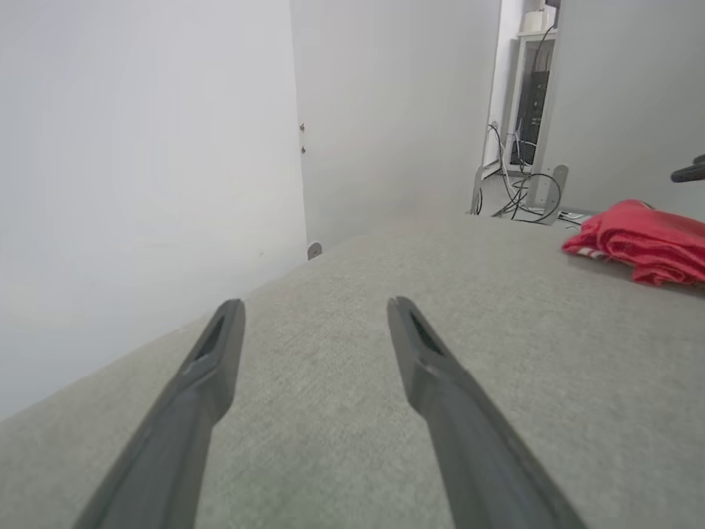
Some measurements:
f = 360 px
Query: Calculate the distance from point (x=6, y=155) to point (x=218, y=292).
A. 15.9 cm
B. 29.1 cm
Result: B. 29.1 cm
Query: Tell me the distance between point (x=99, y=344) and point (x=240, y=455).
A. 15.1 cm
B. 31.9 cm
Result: B. 31.9 cm
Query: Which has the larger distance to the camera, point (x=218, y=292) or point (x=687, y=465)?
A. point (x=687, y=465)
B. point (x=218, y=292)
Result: B. point (x=218, y=292)
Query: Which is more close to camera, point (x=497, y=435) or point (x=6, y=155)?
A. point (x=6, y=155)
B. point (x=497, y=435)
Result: B. point (x=497, y=435)
